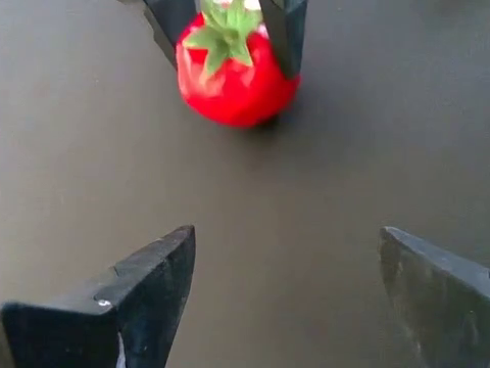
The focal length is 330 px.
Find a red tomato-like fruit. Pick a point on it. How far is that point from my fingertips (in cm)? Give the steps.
Where the fingertips would meet: at (279, 245), depth ≈ 11.0 cm
Red tomato-like fruit: at (236, 87), depth ≈ 15.9 cm
Forward = object depth − fingertip depth = 15.9 − 11.0 = 4.9 cm
Right of the fingertips ≈ -1.6 cm
Down from the fingertips ≈ -6.7 cm
Distance = √(forward² + right² + down²) = √(4.9² + (-1.6)² + (-6.7)²) = 8.5 cm
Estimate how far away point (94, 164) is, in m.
0.231
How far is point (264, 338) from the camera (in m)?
0.169
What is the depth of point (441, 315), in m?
0.074
